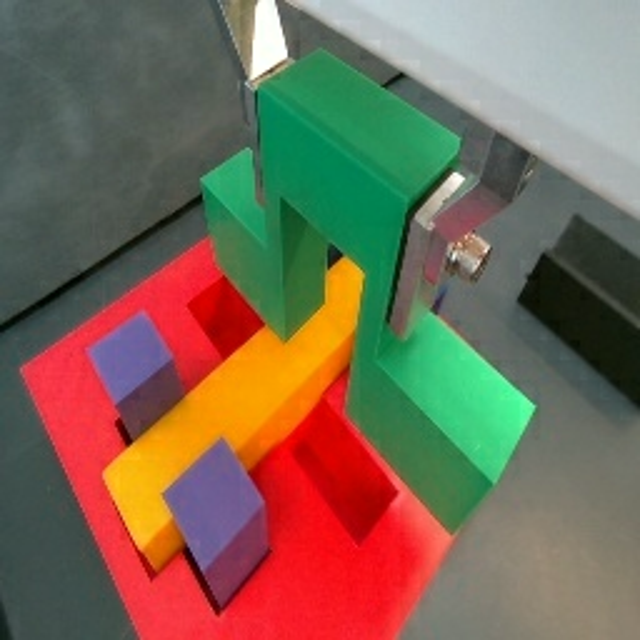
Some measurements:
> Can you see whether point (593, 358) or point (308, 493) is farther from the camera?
point (593, 358)
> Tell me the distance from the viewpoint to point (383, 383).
151 mm
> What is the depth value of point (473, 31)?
64 mm
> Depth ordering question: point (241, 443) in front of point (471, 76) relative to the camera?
no
